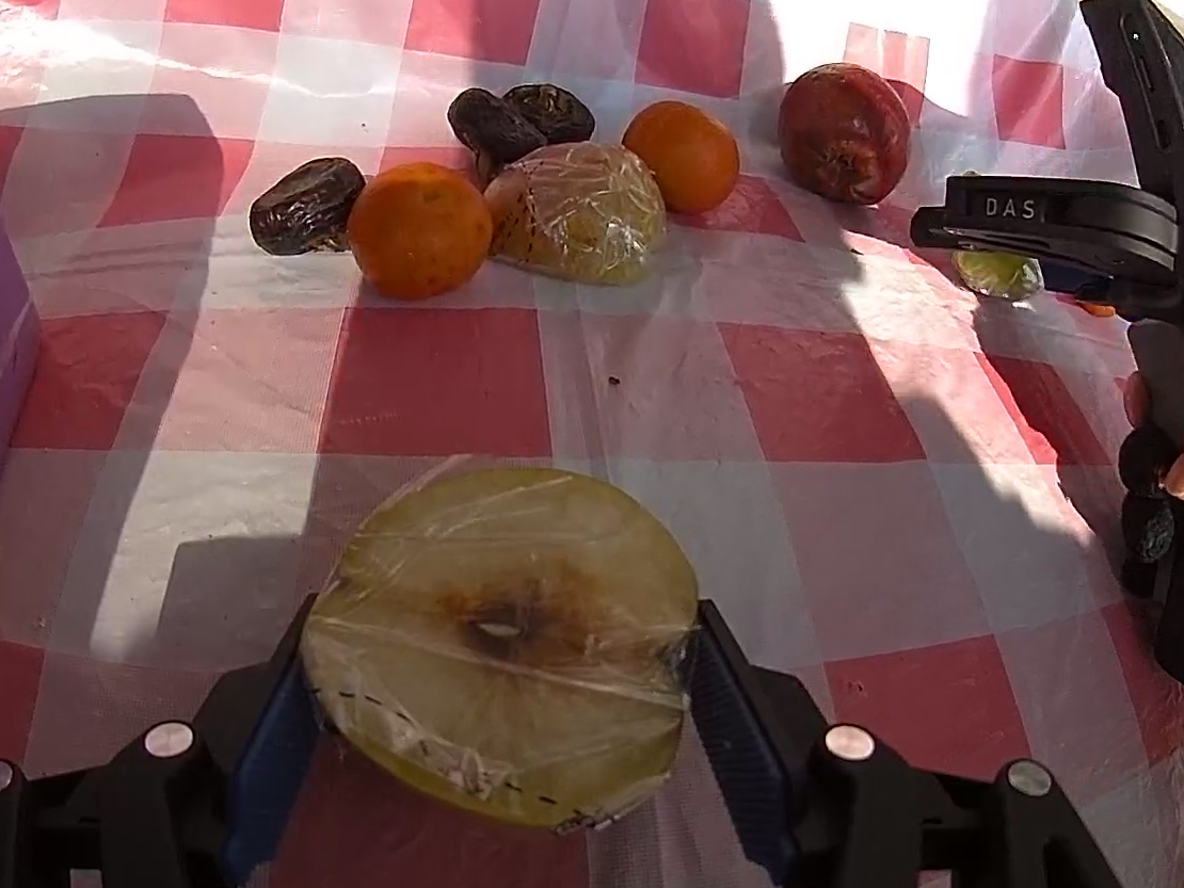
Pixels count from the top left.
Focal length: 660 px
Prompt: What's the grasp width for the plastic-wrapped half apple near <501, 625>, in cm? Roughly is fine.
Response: 6 centimeters

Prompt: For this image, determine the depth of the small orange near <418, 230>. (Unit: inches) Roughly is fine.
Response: The depth is 7 inches.

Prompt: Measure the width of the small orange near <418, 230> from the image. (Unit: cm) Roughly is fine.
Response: Something like 4 centimeters.

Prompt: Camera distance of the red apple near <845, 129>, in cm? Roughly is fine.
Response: It's about 23 centimeters away.

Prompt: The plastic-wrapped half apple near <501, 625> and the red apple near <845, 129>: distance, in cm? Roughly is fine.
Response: Around 25 centimeters.

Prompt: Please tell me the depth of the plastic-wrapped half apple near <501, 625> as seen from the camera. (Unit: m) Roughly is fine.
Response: The camera is 0.10 meters from the plastic-wrapped half apple near <501, 625>.

